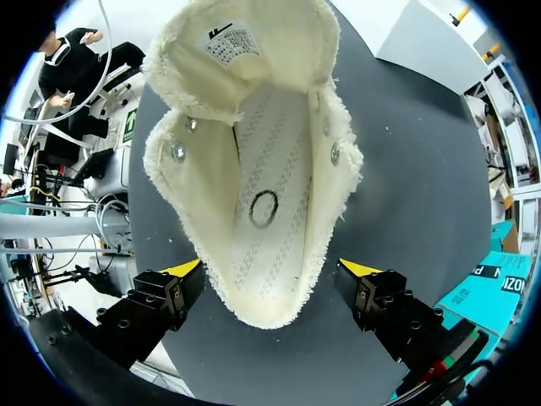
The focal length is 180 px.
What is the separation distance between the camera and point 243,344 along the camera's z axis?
0.151m

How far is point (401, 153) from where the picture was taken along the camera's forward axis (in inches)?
6.48

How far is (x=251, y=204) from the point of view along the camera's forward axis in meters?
0.155

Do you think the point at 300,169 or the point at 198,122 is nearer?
the point at 198,122

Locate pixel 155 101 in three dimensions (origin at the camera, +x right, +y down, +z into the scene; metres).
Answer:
(-0.156, -0.133, 0.173)

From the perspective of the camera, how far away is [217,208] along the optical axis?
0.121 m

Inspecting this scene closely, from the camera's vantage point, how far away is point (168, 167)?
0.229 ft

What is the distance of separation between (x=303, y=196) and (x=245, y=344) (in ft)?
0.574

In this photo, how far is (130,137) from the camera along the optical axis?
3.142 feet

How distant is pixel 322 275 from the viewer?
156 mm

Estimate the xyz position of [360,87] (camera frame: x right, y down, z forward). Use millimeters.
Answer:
(111, -142, 171)

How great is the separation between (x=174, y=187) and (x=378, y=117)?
216 millimetres

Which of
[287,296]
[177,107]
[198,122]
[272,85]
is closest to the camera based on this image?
[177,107]

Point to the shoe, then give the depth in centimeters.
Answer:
[253,160], 16.3 centimeters

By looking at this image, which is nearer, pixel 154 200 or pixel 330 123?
pixel 330 123

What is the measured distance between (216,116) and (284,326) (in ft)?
0.639

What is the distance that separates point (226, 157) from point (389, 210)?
0.168m

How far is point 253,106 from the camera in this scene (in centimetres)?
16.8
